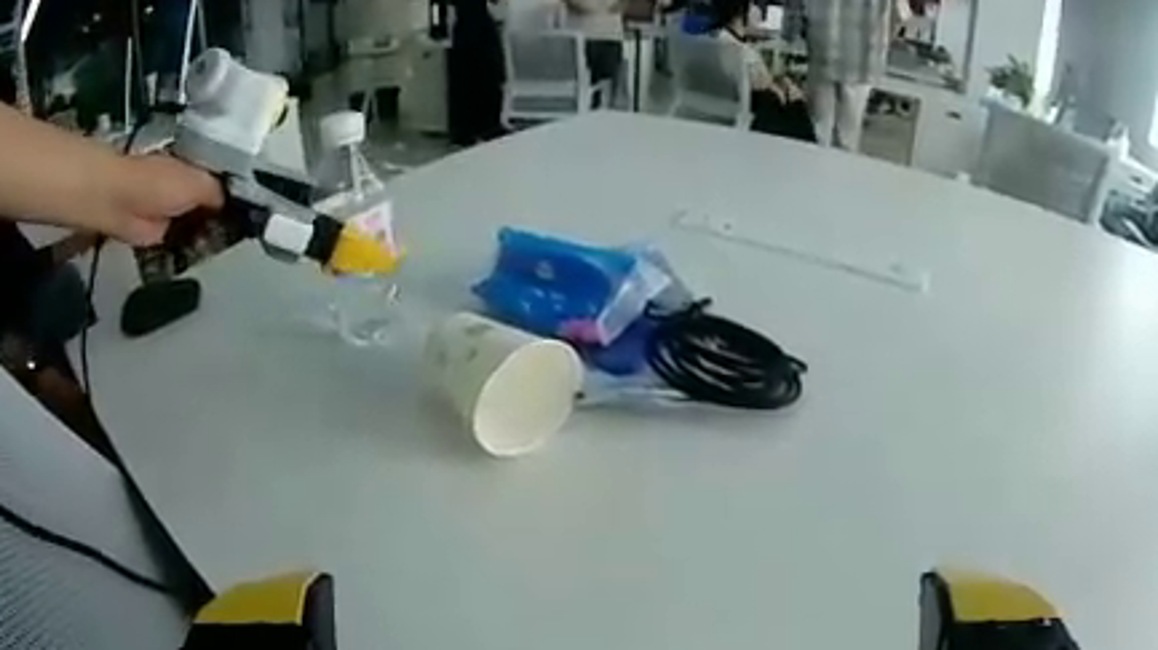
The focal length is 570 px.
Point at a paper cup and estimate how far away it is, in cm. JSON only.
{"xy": [504, 381], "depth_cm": 30.5}
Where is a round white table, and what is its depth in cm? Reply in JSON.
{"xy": [964, 482], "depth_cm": 30.6}
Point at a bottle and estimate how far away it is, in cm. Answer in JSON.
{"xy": [365, 311], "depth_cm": 45.7}
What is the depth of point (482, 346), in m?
0.32
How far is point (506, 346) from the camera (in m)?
0.31
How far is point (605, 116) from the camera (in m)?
1.18
